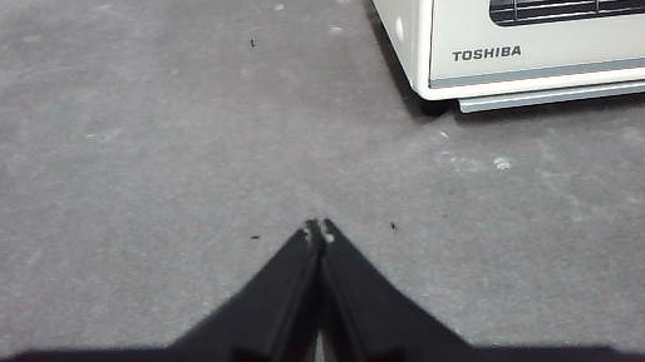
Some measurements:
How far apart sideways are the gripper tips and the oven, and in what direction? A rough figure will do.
right 95 mm
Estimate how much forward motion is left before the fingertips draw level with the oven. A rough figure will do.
about 225 mm
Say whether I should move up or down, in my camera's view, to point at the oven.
up
